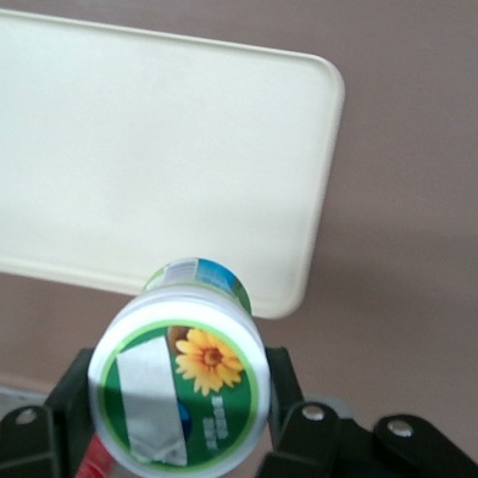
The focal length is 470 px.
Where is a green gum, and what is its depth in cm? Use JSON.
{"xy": [181, 381], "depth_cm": 13.3}
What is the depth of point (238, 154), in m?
0.471
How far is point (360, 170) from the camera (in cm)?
46.6
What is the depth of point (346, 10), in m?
0.435
